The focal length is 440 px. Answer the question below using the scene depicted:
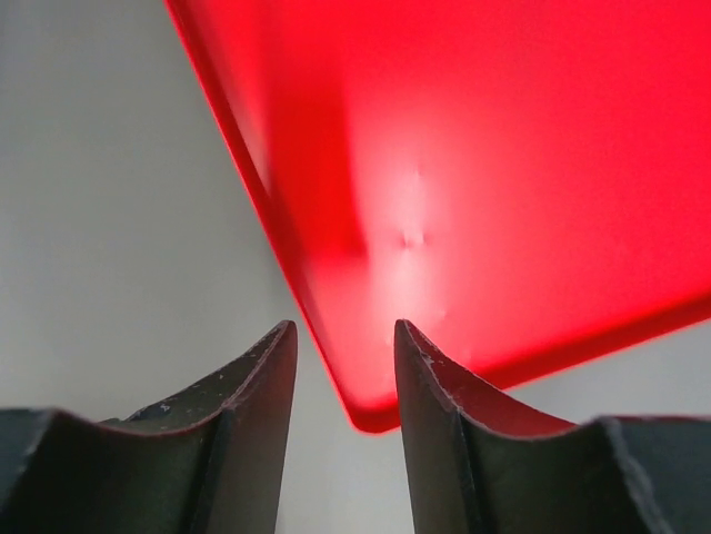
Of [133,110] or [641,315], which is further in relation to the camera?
[641,315]

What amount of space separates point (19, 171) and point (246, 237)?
81 mm

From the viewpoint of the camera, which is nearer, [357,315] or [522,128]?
[522,128]

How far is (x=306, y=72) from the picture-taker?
148mm

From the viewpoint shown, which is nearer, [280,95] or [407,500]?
[280,95]

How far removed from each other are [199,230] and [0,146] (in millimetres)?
70

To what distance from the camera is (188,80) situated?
0.147 m

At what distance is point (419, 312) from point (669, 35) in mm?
139

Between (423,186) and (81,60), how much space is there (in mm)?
125

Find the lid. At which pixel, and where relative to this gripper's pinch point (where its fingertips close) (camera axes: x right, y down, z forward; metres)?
(501,168), offset (0.061, -0.060, 0.020)

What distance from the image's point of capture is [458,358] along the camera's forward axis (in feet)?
0.659

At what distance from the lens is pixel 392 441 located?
0.713ft

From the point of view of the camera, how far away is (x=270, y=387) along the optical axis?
0.098 meters

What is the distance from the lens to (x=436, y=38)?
0.149 metres

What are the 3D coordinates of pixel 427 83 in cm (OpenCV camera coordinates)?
(2.6, -6.6, 15.4)

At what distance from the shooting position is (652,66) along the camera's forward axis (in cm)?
16.0

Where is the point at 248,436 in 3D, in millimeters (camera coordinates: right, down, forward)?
(-19, 30, 78)

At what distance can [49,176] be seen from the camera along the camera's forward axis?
0.501ft
